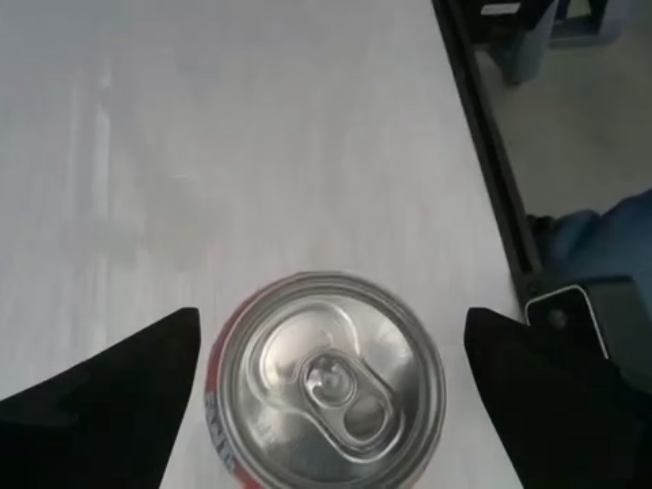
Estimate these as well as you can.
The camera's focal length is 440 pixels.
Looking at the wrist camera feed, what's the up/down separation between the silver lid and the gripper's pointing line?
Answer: down: 1.1 cm
